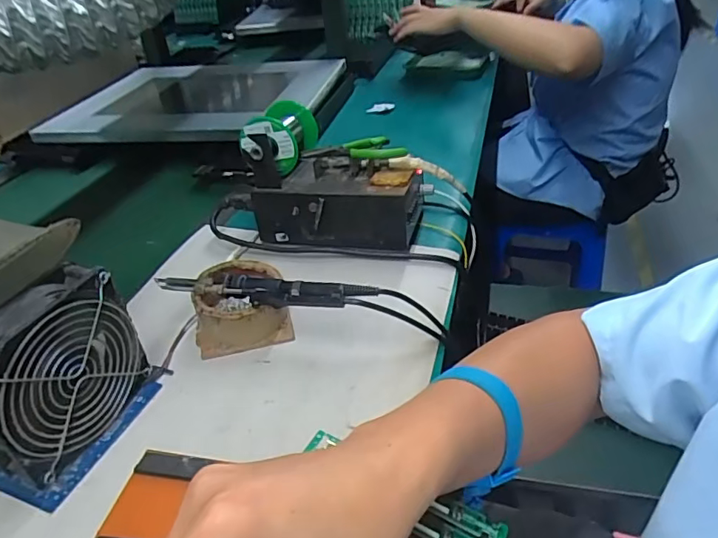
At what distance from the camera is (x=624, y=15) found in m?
0.837

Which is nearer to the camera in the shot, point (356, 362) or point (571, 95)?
point (356, 362)

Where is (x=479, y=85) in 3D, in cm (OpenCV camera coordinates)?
(24.5, -37.4, 104.7)

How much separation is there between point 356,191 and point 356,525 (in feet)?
1.275

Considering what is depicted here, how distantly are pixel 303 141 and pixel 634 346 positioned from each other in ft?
1.457

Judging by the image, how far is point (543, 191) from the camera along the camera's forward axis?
1.098 meters

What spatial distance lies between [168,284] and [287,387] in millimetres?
152

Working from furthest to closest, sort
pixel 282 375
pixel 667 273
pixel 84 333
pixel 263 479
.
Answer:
1. pixel 667 273
2. pixel 282 375
3. pixel 84 333
4. pixel 263 479

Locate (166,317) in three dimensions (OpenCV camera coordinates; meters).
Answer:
(-0.193, 0.049, 0.517)

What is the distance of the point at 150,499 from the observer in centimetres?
36.0

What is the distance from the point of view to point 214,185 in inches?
28.80

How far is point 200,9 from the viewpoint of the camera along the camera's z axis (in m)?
1.533

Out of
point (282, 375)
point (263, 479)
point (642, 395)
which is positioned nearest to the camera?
point (263, 479)

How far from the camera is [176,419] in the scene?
412 millimetres

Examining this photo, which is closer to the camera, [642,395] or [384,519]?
[384,519]

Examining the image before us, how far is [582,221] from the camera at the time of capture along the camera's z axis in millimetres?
1133

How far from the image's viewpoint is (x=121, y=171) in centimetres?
81.6

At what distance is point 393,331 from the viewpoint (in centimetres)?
47.4

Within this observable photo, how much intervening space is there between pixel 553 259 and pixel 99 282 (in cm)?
144.8

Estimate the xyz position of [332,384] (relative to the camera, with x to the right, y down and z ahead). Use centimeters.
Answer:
(-2.2, 9.8, 43.4)

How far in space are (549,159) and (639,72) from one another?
0.706ft

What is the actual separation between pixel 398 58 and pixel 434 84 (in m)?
0.115

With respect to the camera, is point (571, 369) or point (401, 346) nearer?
point (571, 369)
